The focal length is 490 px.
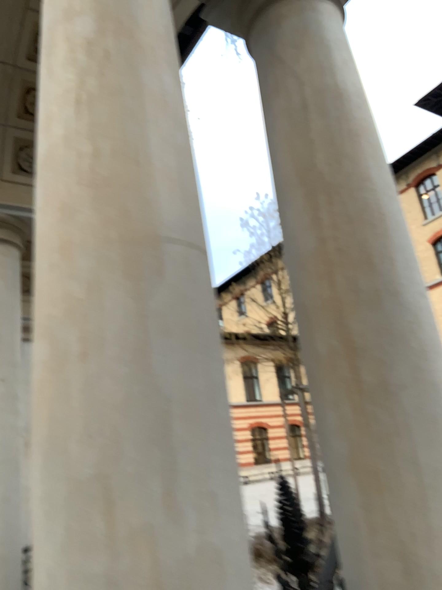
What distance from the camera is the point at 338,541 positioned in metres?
1.27

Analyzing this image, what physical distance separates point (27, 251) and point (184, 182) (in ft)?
8.37

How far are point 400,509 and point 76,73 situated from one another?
4.04 feet

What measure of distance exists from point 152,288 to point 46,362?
0.24m

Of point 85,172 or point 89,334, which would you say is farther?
point 85,172

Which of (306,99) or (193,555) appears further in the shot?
(306,99)

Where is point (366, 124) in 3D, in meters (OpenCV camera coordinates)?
(0.45, -0.51, 1.53)

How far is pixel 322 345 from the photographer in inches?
53.4

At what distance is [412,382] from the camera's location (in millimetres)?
1226

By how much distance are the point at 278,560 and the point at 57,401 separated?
2.06 ft

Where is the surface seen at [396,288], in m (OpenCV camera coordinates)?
(0.47, 0.00, 1.32)

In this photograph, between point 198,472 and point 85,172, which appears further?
point 85,172

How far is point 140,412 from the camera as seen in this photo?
32.6 inches

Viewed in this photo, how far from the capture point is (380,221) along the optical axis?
1.39 meters

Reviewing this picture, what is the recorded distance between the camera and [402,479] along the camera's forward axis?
3.79 ft

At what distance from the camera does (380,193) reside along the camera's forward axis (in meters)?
1.43

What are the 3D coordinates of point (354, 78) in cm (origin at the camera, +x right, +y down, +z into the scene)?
(44, -68, 161)

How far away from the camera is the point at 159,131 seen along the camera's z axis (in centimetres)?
107

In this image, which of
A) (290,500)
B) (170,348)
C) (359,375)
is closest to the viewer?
(170,348)

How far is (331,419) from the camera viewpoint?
130cm

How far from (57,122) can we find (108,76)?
15 cm

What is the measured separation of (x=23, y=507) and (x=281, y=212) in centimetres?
218

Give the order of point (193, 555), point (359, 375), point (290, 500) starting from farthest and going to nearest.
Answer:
point (359, 375) > point (290, 500) > point (193, 555)
